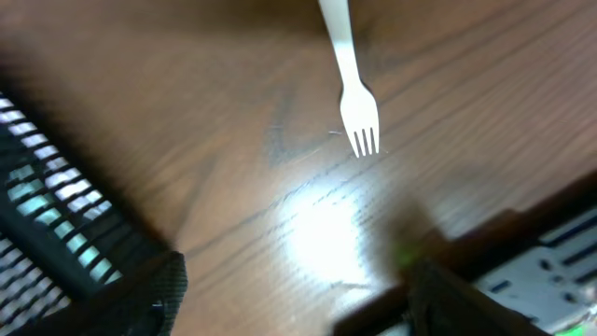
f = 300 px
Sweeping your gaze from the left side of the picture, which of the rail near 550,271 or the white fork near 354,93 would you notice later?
The rail.

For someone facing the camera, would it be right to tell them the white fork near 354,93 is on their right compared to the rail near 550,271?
Yes.

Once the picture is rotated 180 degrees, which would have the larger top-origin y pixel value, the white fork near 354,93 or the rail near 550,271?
The white fork.

